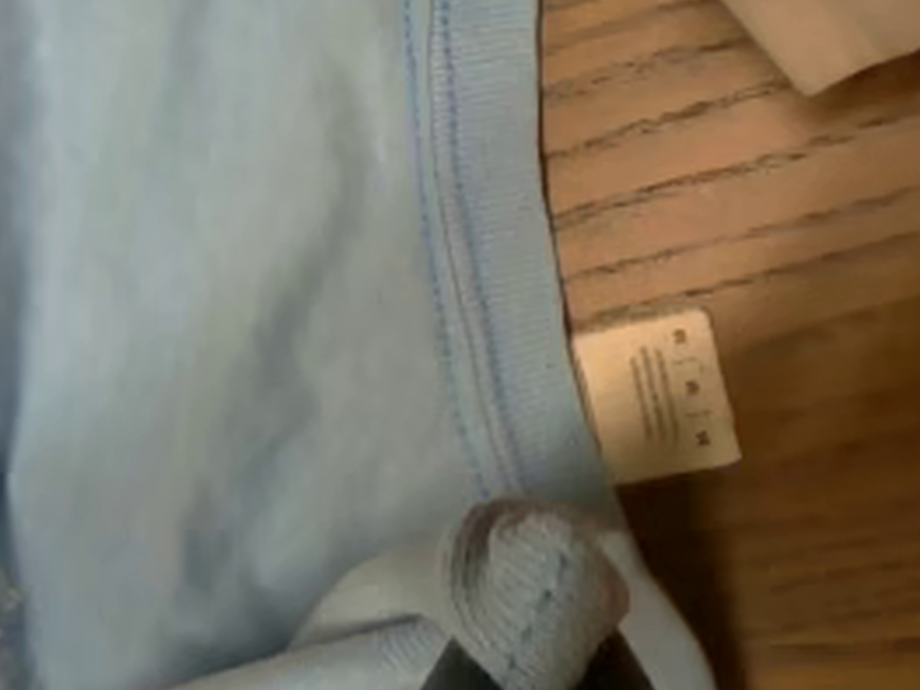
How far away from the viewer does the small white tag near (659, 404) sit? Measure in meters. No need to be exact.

0.19 m

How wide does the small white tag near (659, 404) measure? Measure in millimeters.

23 mm

